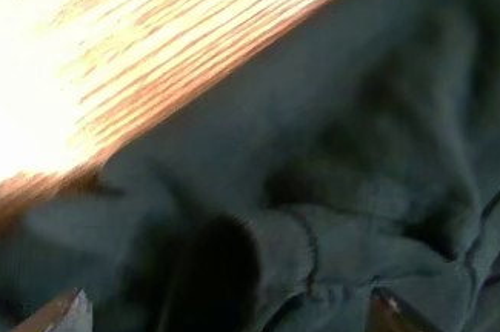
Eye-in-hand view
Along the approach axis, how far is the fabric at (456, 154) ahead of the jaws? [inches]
2.4 in more.
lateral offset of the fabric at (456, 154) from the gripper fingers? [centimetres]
Best guess: 6.7 cm right.
